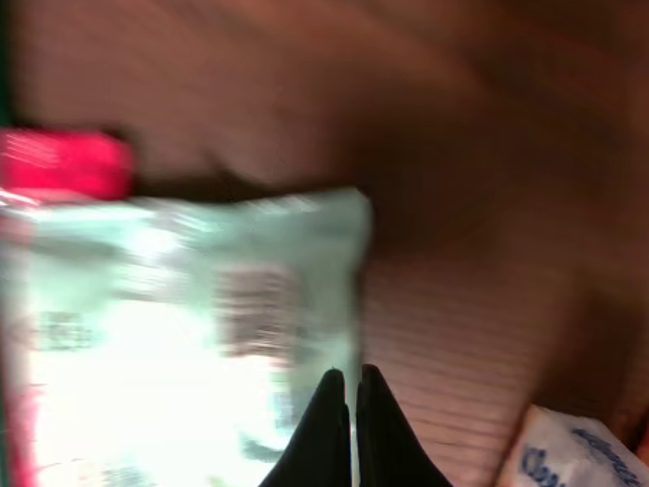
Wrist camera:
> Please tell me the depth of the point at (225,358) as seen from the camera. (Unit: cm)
12.3 cm
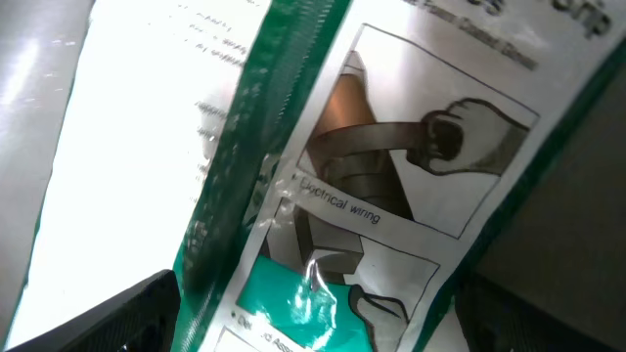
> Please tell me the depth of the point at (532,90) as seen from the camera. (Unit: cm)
8.6 cm
